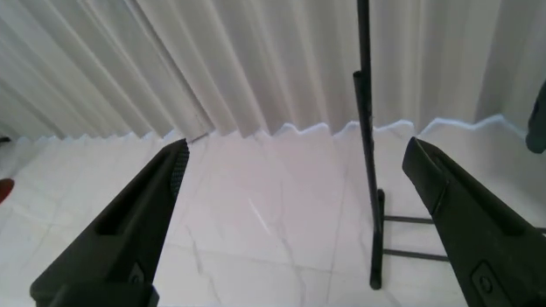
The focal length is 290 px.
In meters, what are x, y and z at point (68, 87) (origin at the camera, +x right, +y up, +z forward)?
(-1.333, 0.429, 1.833)

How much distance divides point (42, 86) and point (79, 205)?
865 millimetres

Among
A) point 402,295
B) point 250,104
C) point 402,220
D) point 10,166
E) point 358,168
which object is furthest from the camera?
point 10,166

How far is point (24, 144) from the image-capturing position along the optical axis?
244.7 cm

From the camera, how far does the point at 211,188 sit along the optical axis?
1529mm

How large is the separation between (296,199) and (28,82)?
77.38 inches

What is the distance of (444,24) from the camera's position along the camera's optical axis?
1048mm

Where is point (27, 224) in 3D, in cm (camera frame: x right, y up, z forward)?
(-152.7, -44.2, 174.1)

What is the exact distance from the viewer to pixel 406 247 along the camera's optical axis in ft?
3.393

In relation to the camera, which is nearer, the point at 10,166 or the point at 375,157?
the point at 375,157

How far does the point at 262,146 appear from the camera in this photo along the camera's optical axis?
1628 mm

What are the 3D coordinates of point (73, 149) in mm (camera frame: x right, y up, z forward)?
(-1542, 33, 2177)

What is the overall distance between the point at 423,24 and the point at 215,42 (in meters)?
0.884

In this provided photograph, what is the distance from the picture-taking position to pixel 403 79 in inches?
49.40

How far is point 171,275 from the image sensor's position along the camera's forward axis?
4.028ft

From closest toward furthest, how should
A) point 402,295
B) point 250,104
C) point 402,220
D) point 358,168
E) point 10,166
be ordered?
point 402,295 → point 402,220 → point 358,168 → point 250,104 → point 10,166

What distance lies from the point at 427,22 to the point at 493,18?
208mm

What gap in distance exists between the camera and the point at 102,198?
171.5 centimetres

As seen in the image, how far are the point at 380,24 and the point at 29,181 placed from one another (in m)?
2.502

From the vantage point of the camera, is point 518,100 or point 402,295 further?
point 518,100

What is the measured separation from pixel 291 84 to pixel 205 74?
1.512ft

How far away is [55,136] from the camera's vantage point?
237.0 centimetres

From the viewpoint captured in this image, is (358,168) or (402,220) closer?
(402,220)
